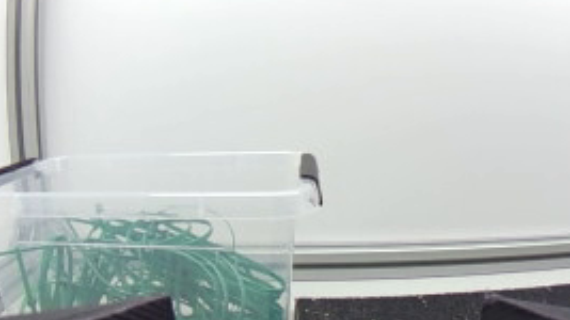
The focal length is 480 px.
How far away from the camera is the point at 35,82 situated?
1.951 ft

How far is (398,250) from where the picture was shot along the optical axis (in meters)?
0.597

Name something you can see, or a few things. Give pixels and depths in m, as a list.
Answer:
- bin (141, 173): 0.474 m

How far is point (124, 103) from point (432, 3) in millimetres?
429

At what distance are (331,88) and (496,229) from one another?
0.303 meters

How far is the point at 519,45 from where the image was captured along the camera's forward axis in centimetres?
59.0

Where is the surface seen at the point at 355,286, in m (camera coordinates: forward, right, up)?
(0.574, 0.085, -0.156)

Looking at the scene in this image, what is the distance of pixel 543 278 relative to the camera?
558 mm

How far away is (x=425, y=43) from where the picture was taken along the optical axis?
59.8 centimetres

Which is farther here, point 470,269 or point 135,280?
point 470,269

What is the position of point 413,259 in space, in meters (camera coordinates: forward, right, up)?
(0.596, 0.163, -0.127)

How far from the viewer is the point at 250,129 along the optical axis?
0.627 metres

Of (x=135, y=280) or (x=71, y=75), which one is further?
(x=71, y=75)

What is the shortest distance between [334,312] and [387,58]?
1.064 ft

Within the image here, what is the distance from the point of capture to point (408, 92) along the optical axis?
1.998 ft

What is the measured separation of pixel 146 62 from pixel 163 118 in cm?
7.8

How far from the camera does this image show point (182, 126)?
2.070 ft
